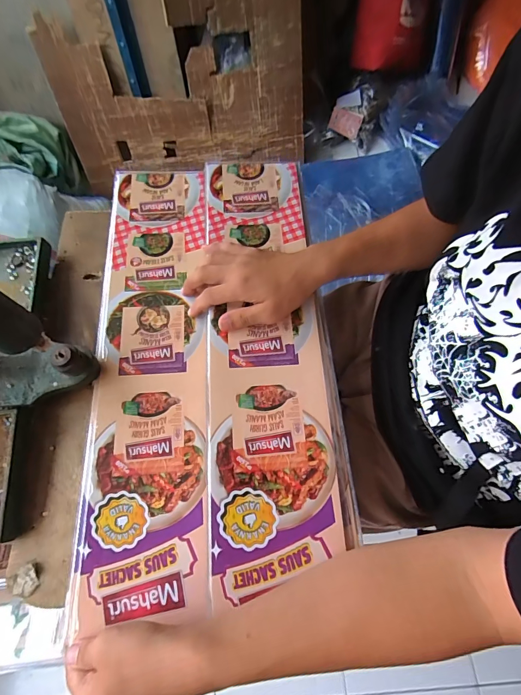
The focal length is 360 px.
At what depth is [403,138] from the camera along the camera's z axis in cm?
152.2

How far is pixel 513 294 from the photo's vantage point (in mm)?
295

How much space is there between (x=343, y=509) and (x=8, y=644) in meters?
0.911

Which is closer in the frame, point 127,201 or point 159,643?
point 159,643

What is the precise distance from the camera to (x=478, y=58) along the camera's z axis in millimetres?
1720

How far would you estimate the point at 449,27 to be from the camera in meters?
1.617

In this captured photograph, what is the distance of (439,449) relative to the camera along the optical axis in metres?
0.451

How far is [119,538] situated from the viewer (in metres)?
0.368

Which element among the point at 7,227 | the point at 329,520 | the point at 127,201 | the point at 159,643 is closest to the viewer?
the point at 159,643

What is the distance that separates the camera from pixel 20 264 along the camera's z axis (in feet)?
1.546

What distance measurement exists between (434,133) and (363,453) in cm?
160.7

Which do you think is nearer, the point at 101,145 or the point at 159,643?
the point at 159,643

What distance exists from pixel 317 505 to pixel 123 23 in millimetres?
1503

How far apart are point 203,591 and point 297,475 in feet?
0.457

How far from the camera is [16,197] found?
1114 millimetres

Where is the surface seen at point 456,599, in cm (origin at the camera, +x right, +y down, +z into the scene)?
(14.5, 18.6, 26.7)

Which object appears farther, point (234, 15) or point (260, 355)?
point (234, 15)

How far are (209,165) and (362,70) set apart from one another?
58.09 inches

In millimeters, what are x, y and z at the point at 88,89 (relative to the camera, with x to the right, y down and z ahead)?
(-560, -841, 1177)

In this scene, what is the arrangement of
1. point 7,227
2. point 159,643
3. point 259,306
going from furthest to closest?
point 7,227 → point 259,306 → point 159,643

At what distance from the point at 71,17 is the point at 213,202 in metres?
1.115

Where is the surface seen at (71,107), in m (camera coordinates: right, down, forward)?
(-0.634, -0.804, 1.213)

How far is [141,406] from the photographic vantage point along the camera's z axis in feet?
1.368
